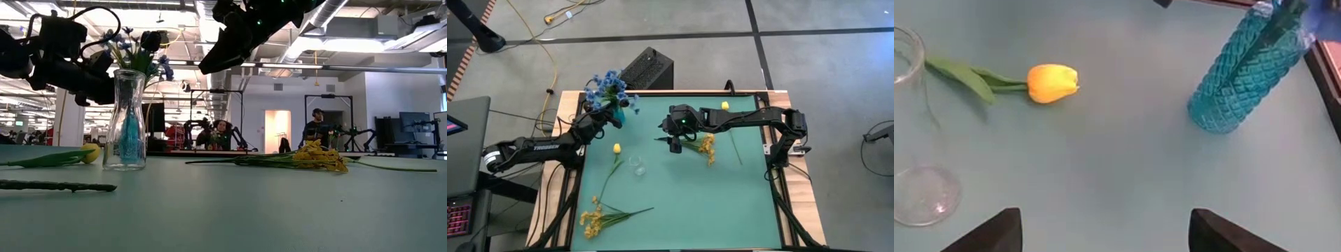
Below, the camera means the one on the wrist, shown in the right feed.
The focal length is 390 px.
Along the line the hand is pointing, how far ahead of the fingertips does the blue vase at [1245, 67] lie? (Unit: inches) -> Roughly 8.9 in.
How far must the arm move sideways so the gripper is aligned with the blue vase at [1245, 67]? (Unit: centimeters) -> Right by 12.9 cm.
